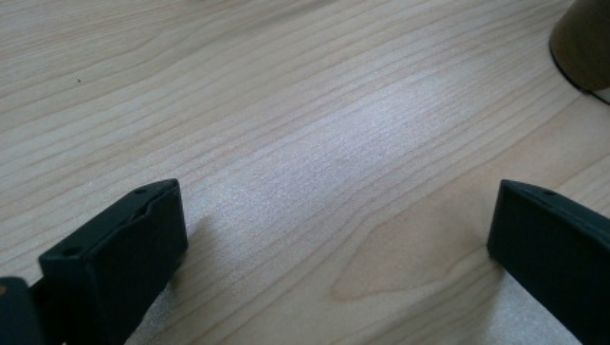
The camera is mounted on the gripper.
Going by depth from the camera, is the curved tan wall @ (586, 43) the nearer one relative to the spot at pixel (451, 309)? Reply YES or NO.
NO

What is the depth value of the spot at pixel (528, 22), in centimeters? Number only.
14.3

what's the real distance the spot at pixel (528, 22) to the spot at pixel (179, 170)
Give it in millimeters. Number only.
166

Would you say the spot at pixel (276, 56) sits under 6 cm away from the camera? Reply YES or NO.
NO

